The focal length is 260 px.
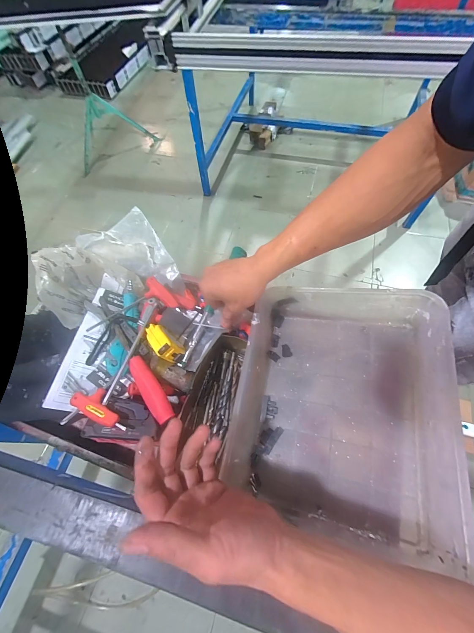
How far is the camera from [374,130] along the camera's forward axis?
161.0 cm

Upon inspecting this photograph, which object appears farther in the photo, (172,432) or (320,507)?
(320,507)

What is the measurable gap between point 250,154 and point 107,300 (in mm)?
1802

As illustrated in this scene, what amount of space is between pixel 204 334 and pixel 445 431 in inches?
14.06

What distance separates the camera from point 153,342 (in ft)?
1.320

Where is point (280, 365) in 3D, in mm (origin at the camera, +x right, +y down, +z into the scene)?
(77, 86, 452)

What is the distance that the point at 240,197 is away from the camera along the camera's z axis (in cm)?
164.2

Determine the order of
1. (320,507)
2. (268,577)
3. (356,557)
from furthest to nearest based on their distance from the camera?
(320,507) > (356,557) > (268,577)

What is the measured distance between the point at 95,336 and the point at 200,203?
56.93 inches

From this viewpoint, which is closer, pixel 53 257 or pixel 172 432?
pixel 172 432

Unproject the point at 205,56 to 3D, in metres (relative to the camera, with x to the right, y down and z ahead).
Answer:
(-0.082, -0.681, 0.668)

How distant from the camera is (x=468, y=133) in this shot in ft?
0.713

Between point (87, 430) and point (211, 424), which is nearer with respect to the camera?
point (87, 430)

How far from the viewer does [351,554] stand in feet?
0.720

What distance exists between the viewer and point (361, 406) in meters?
0.390

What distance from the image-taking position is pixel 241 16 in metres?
0.931

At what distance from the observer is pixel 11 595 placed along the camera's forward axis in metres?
0.856

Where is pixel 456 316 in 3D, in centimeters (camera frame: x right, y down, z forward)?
(40.1, 0.0, 46.7)

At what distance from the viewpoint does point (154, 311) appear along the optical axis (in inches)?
17.85

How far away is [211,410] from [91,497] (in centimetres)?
20.1

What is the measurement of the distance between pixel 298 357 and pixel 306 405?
80 millimetres

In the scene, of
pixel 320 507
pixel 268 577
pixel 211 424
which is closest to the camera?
pixel 268 577

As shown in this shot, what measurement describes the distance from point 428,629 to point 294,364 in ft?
0.989
